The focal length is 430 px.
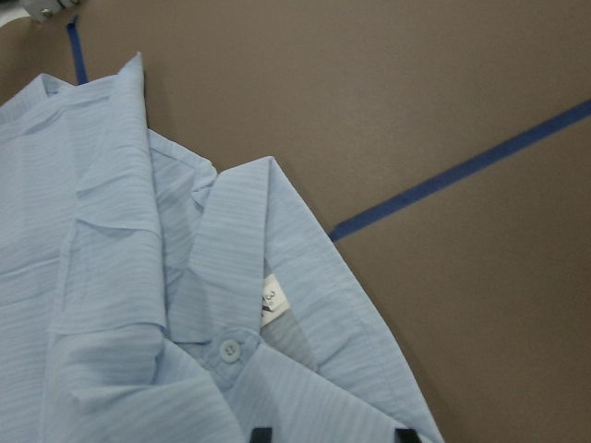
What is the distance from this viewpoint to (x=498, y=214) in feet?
0.809

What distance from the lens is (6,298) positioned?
0.293 meters

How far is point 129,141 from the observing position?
343 mm

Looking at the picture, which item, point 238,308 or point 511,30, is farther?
point 511,30

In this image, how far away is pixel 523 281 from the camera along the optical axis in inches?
8.92

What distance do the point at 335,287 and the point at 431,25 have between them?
0.221 metres

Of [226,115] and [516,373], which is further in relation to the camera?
[226,115]

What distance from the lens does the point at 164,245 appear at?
0.951ft

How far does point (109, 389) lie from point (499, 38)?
13.21 inches

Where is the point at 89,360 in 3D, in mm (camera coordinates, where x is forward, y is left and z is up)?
(232, 113, -76)

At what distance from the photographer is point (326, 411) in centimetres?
21.4

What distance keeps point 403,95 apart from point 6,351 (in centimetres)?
31.5

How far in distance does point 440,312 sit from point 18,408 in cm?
25.1

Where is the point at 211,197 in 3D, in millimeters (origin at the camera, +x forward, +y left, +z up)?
(297, 59, 15)

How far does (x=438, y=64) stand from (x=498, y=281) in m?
0.167

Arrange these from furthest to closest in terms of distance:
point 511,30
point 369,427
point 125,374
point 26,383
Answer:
point 511,30
point 26,383
point 125,374
point 369,427

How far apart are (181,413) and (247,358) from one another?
0.048 metres

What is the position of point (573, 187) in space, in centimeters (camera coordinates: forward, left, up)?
(24.4, -15.9, 1.9)

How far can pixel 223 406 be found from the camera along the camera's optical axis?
20.7 cm

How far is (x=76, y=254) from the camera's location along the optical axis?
11.82 inches

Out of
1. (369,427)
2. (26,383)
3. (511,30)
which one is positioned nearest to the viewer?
(369,427)

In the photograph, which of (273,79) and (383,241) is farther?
(273,79)

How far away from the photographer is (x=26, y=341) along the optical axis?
273 mm
